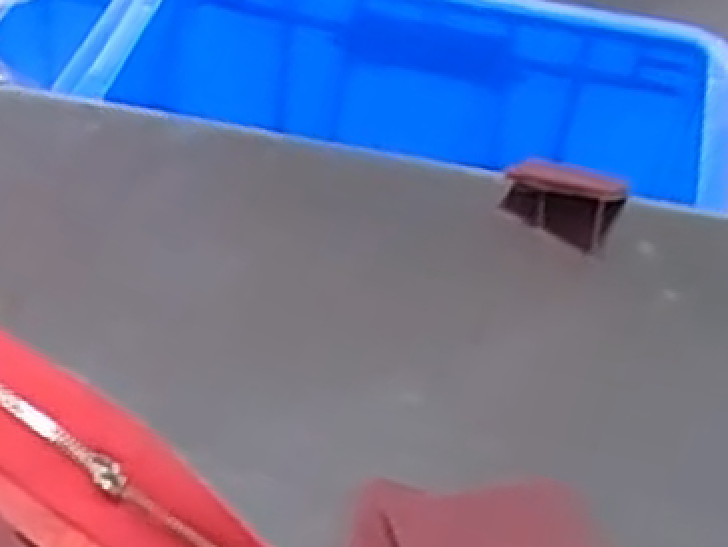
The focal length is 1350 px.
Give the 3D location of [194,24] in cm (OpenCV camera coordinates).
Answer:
(-12.1, -17.8, 95.4)

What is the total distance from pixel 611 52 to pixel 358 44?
166 mm

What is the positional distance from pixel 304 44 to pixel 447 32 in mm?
101

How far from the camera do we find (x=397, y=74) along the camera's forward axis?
94.4 centimetres

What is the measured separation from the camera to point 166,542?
338 millimetres

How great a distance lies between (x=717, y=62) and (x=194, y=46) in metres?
0.352

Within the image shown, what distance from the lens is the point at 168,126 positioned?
470 mm

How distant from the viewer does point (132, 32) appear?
907 mm

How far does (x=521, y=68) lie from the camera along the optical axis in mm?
920

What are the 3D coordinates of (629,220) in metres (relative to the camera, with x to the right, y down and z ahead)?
(0.086, -0.018, 0.461)

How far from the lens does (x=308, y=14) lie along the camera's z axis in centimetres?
92.2

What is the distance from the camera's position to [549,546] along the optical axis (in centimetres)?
36.1

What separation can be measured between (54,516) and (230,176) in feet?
0.512

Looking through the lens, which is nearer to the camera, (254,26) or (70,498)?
(70,498)

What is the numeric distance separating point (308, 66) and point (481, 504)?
627mm

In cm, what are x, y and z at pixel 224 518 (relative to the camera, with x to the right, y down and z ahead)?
(-3.3, 5.8, 32.3)

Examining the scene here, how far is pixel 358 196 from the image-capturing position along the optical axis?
0.460 meters

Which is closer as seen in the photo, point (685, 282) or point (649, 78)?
point (685, 282)

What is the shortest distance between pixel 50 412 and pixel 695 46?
63.2 cm

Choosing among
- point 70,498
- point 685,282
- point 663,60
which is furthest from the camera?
point 663,60

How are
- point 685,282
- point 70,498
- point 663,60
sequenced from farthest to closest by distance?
1. point 663,60
2. point 685,282
3. point 70,498

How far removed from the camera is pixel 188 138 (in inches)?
18.45

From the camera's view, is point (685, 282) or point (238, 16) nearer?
point (685, 282)
